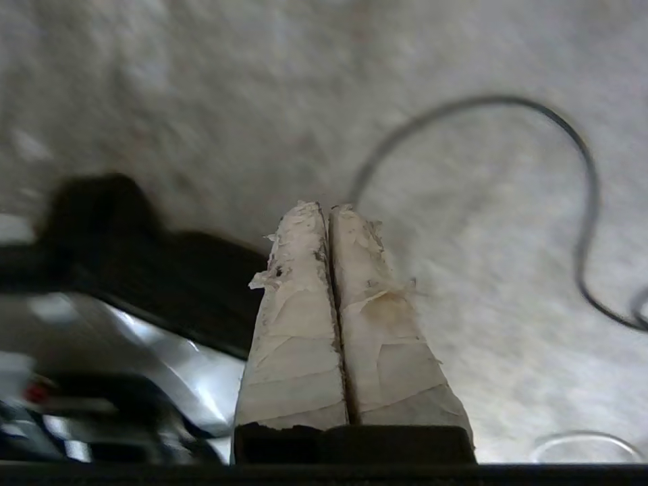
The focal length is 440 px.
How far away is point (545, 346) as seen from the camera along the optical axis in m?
0.638

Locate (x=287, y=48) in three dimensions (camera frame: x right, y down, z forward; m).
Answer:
(-0.037, -0.195, 0.431)

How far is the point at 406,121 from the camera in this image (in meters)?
0.464

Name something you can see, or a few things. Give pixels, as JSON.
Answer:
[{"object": "cable", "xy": [593, 196]}]

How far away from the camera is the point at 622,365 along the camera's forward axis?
654 millimetres

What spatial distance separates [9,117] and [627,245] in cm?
75.5

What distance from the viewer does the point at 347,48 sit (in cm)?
42.8

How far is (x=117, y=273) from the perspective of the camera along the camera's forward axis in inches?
12.76

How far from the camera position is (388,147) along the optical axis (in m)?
0.481

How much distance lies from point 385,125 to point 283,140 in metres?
0.113

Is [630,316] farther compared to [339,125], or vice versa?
[630,316]

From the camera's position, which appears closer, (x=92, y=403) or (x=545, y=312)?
(x=92, y=403)

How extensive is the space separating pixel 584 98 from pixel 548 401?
485 mm

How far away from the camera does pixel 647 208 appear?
0.503m

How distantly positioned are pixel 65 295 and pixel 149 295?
2.34 inches

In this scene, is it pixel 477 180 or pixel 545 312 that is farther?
pixel 545 312

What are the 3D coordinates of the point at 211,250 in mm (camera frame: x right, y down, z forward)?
(-144, 9, 538)

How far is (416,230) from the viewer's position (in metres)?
0.537
